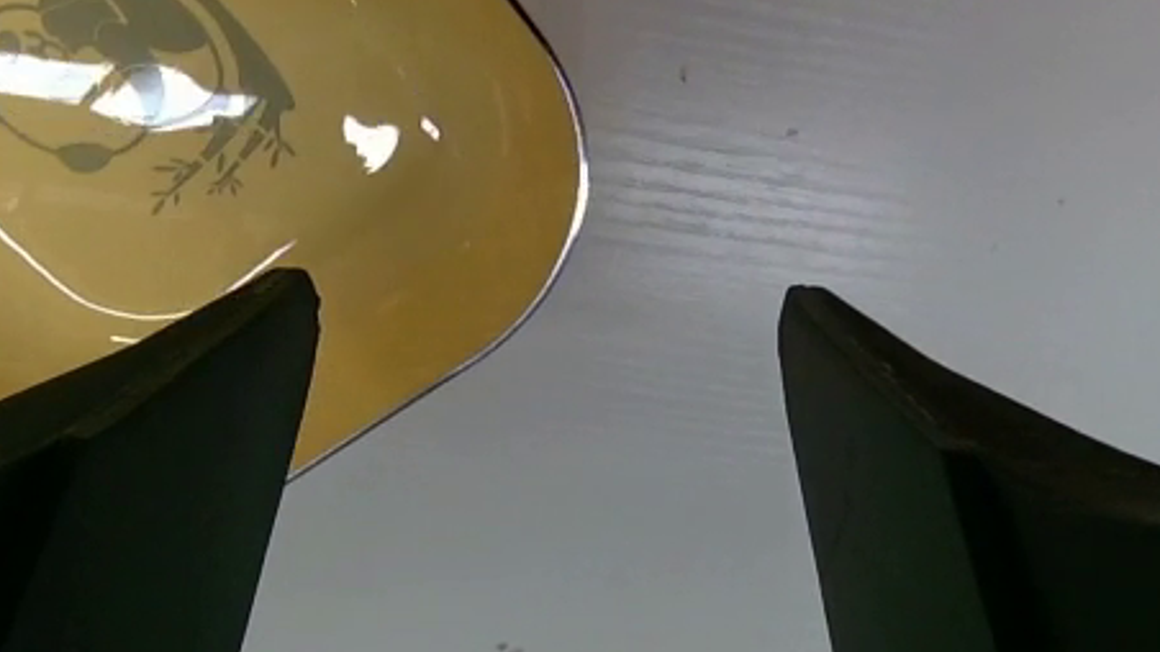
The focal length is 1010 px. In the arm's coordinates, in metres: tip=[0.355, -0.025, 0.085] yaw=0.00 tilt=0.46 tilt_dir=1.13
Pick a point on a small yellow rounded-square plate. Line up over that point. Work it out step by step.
Small yellow rounded-square plate: at (147, 75)
Spot straight below the gripper: (499, 163)
Gap right in the picture ≈ -0.064 m
Gap up in the picture ≈ 0.015 m
Picture right, in the arm's axes = (cos(yaw), sin(yaw)) = (cos(0.00), sin(0.00)) = (1.000, 0.000)
Picture up, in the arm's axes = (-sin(yaw), cos(yaw)) = (0.000, 1.000)
Move = gap right · picture right + gap up · picture up = -0.064 · (1.000, 0.000) + 0.015 · (0.000, 1.000) = (-0.064, 0.015) m
Target = tip + move = (0.355, -0.025) + (-0.064, 0.015) = (0.291, -0.010) m
Length of the move = √((-0.064)² + 0.015²) = 0.066 m
Lined up before moving (within 0.02 m)? 0.066 ≥ 0.02, so no
